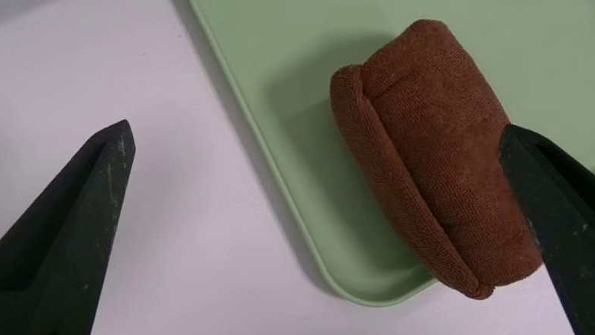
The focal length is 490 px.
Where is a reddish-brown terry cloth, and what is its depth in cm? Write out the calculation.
Pixel: (419, 115)
Edge pixels: (382, 48), (509, 283)
Apparent size = √((509 − 382)² + (283 − 48)²) = 267 px
Actual size ≈ 12.0 cm
Distance from the camera = focal length × actual size / apparent size = 490 × 12.0 / 267 = 22.0 cm
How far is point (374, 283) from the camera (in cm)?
26.9
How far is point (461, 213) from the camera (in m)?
0.218
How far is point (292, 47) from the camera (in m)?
0.278
